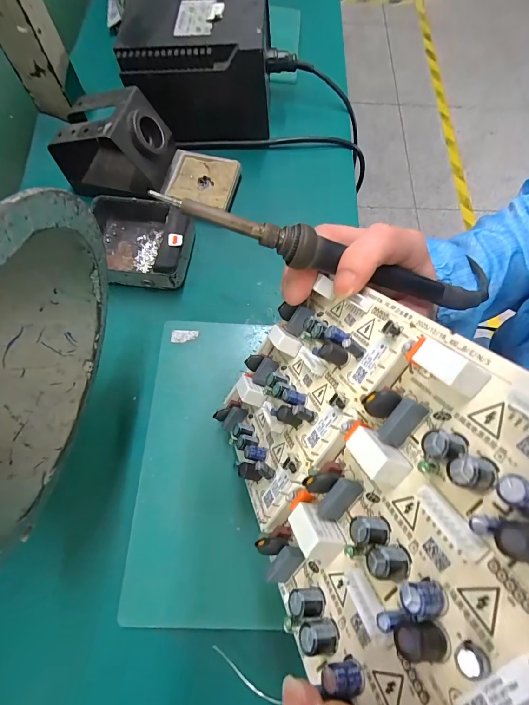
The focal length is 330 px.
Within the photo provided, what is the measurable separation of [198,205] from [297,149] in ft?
0.90

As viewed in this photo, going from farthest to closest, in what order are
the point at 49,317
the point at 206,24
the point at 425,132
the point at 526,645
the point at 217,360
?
the point at 425,132 → the point at 206,24 → the point at 217,360 → the point at 49,317 → the point at 526,645

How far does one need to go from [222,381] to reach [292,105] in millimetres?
353

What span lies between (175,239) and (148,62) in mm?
172

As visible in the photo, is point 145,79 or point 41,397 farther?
point 145,79

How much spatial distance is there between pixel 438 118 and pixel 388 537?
1.91 meters

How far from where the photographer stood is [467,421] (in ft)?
0.36

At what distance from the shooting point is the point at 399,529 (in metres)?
0.12

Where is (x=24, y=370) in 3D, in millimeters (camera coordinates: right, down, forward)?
(-153, 12, 217)

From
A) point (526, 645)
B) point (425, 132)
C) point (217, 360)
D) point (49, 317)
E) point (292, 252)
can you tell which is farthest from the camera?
point (425, 132)

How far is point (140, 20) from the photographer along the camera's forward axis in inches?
12.48

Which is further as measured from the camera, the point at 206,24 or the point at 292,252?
the point at 206,24

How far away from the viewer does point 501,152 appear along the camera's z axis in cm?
136.3

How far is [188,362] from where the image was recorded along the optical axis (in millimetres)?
280

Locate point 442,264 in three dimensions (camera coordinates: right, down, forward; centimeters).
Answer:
(13.7, -6.8, 25.2)

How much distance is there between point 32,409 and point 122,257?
0.544 ft

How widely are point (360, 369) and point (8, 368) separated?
0.21 meters

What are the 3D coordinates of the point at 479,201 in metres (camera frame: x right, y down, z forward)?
(0.827, -0.581, 1.253)

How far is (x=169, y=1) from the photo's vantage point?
0.33 metres

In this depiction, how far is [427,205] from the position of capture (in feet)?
4.10

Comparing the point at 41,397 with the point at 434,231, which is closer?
the point at 41,397

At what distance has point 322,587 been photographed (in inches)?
5.27

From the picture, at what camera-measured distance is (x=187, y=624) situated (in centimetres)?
21.8
